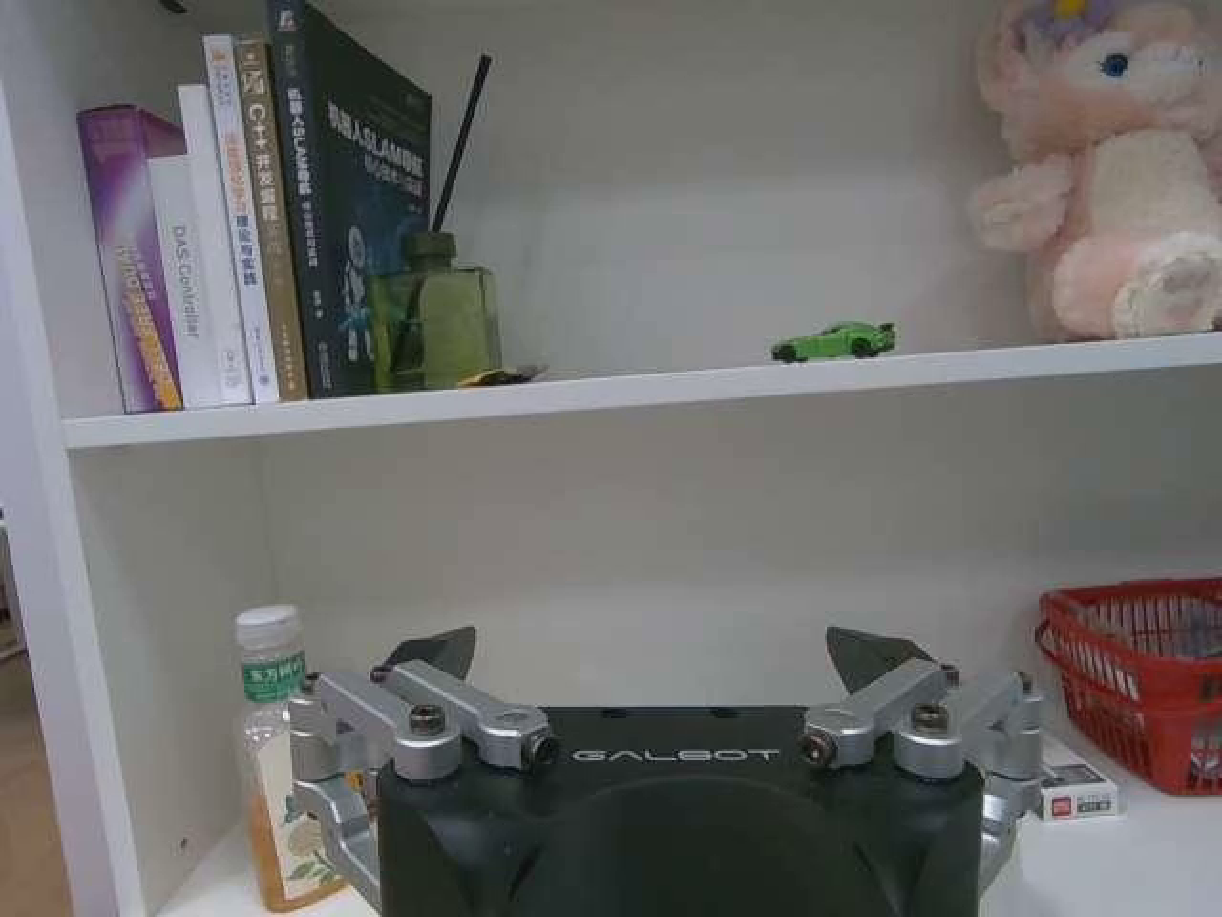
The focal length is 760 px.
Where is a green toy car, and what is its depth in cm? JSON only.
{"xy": [835, 342], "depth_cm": 49.7}
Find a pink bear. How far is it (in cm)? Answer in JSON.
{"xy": [1106, 161], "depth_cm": 54.6}
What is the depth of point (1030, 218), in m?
0.541
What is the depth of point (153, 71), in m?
0.583
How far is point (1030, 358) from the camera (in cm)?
44.6
